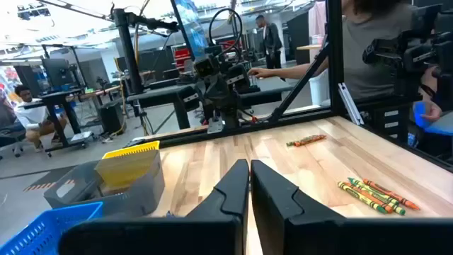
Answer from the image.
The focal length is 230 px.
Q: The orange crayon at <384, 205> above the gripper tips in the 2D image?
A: No
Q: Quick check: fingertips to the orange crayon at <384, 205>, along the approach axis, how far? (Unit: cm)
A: 18.2 cm
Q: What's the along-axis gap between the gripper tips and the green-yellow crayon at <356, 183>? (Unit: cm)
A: 24.8 cm
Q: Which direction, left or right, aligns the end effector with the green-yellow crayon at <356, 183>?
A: Right
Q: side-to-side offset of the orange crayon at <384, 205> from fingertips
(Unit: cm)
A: Right: 22.1 cm
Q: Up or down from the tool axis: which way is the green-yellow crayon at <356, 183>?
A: Down
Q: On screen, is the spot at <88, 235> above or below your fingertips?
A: Below
